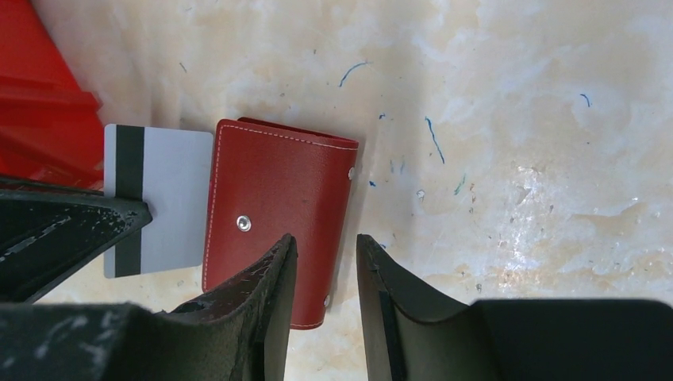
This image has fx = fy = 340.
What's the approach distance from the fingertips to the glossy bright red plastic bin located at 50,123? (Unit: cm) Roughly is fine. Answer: 7 centimeters
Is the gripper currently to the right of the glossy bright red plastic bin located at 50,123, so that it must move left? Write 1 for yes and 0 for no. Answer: 1
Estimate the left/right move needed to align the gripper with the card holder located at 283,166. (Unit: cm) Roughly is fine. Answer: left by 2 centimeters
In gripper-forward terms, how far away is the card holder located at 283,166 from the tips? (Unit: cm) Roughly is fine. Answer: 4 centimeters
